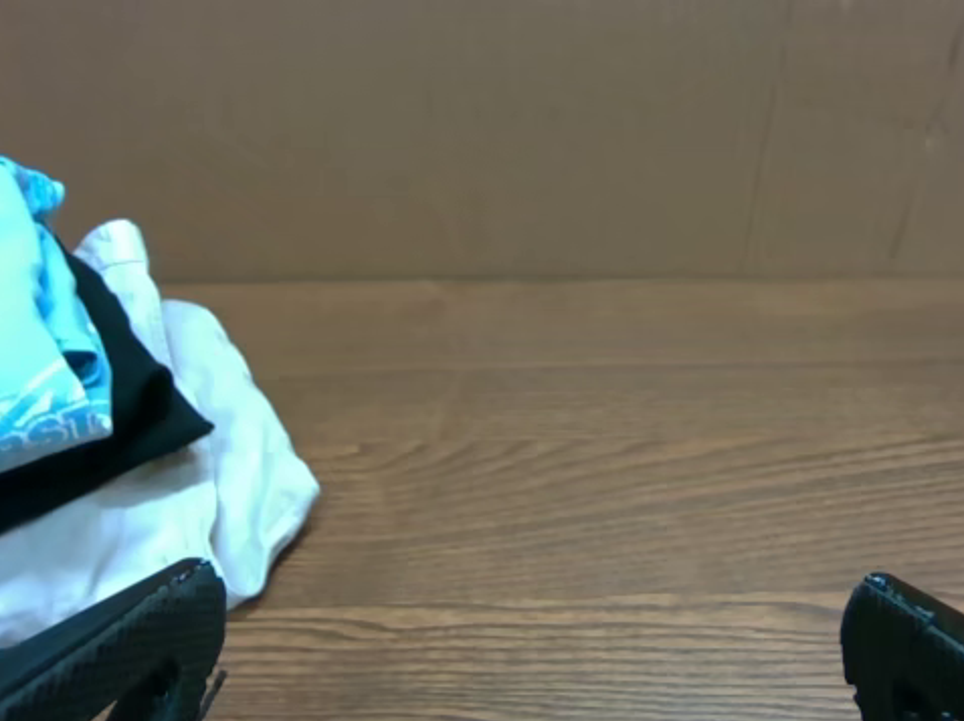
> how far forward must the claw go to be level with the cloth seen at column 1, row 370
About 12.7 centimeters.
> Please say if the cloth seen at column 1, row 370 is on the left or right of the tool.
Left.
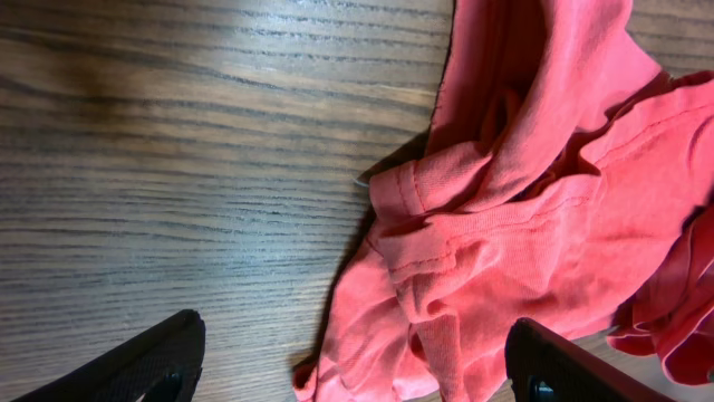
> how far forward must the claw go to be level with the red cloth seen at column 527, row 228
About 5.3 centimeters.
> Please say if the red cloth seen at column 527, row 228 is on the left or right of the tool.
Right.
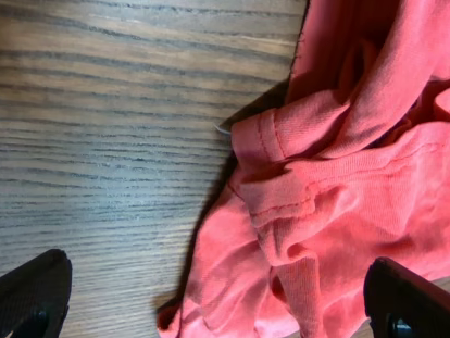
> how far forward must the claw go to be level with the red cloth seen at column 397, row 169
About 5.8 centimeters.
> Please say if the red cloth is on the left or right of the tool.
Right.
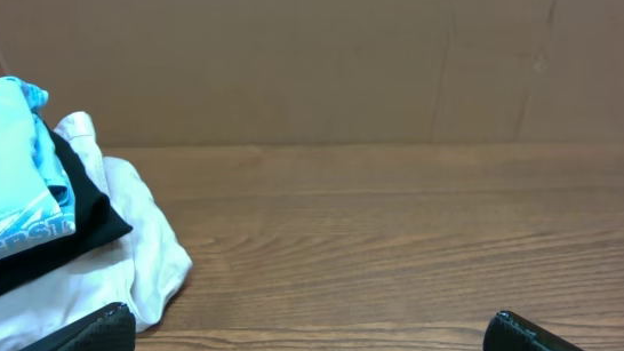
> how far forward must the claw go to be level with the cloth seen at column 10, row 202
About 12.4 centimeters.
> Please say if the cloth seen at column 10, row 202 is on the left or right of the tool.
Left.
